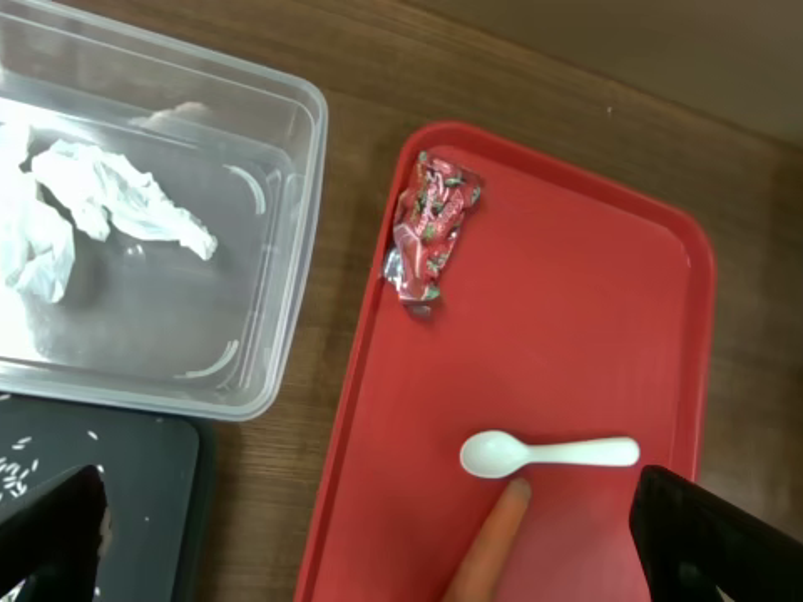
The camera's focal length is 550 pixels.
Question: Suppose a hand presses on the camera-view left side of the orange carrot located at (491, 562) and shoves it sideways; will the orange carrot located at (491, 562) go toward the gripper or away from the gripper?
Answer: away from the gripper

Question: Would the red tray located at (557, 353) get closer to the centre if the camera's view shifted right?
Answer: yes

